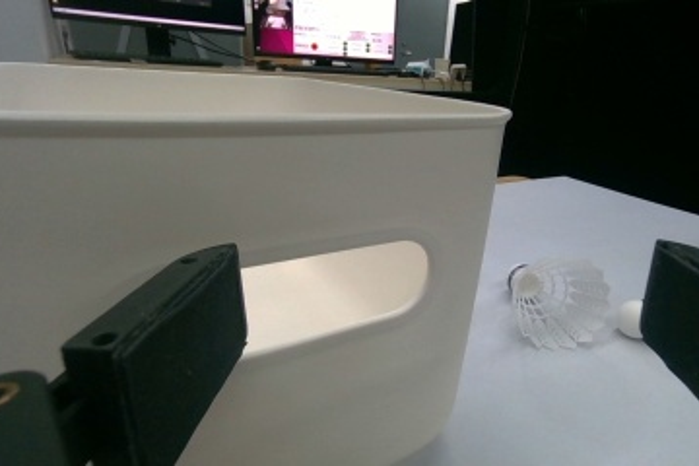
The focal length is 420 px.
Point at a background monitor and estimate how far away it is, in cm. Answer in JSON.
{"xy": [325, 32], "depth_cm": 173.3}
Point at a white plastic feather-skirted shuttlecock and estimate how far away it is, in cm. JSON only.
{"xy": [550, 319], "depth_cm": 30.0}
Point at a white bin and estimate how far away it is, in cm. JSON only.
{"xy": [154, 166], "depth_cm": 8.7}
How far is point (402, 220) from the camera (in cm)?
12.9
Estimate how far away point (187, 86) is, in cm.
30.2
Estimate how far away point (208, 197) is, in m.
0.10
